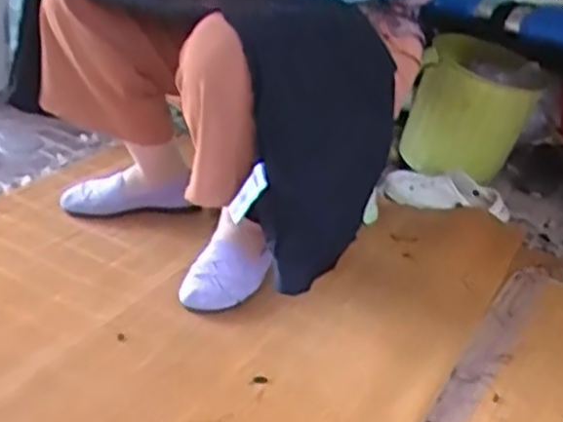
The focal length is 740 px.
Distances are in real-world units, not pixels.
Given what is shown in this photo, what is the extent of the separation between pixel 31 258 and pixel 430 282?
632 mm

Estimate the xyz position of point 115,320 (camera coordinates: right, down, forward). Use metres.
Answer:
(-0.238, 0.157, 1.078)

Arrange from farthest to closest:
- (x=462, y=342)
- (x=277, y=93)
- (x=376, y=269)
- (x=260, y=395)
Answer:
1. (x=376, y=269)
2. (x=462, y=342)
3. (x=260, y=395)
4. (x=277, y=93)

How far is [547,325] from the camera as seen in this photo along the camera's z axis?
3.829 ft

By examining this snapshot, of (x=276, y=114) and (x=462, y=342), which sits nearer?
(x=276, y=114)

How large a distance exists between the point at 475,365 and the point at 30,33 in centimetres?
95.8

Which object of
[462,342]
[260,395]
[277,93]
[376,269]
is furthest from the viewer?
[376,269]

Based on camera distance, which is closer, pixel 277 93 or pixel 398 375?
pixel 277 93

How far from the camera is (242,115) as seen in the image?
3.147 ft

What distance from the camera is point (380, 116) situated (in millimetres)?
1001

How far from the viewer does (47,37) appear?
116.2 cm

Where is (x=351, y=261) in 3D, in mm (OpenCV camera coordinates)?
(116, 84, 1231)

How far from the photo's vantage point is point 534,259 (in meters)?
1.329

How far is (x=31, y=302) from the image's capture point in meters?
1.090

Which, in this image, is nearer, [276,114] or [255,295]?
[276,114]

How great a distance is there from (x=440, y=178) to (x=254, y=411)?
27.08 inches

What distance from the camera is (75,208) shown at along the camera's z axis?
128.1 cm

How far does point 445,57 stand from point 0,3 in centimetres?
88.9

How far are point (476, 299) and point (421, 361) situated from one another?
0.207 metres

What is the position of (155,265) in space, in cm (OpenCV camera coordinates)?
(-20.3, 8.8, 120.6)

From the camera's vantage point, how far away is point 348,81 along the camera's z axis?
946 mm

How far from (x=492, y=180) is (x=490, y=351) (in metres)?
0.589

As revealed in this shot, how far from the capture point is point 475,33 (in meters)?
1.526
